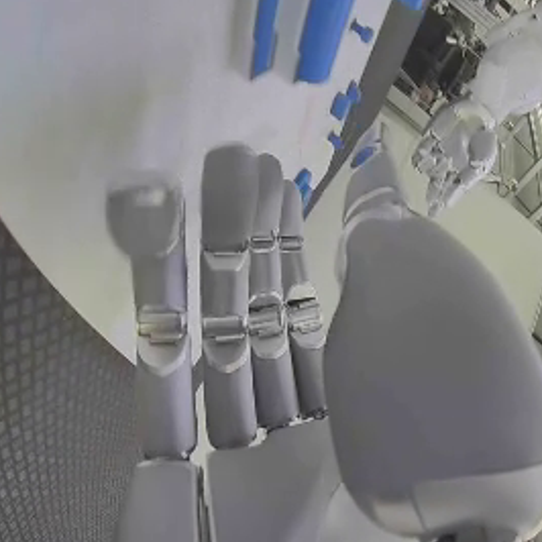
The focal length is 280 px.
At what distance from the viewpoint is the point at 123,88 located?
8.5 centimetres

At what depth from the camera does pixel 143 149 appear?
0.363 feet

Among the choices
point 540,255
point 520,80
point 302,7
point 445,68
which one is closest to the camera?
point 302,7

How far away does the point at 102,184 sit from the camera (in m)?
0.101

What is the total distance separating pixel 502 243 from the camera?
930 millimetres

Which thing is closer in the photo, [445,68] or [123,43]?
[123,43]

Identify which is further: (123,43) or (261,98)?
(261,98)

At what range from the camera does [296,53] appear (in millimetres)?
157

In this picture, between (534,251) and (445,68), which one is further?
(445,68)

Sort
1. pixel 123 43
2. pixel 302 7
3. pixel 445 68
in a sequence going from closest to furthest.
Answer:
pixel 123 43 → pixel 302 7 → pixel 445 68

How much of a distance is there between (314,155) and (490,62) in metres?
0.284

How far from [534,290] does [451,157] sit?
111.6 centimetres

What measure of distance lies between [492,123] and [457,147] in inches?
2.46

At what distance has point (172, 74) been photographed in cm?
10.0

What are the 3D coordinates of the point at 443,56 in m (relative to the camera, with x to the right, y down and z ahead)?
(1.084, -1.177, 1.358)

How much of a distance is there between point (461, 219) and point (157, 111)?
1.210 meters

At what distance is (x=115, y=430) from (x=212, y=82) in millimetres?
240

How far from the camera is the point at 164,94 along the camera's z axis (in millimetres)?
103

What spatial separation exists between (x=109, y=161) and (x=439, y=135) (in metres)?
0.409

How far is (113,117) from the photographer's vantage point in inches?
3.49

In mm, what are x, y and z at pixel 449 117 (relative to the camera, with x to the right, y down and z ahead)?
(253, -185, 318)

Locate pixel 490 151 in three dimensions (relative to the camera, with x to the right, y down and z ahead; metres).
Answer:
(0.297, -0.135, 0.283)

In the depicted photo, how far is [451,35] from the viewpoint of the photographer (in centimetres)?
123.2
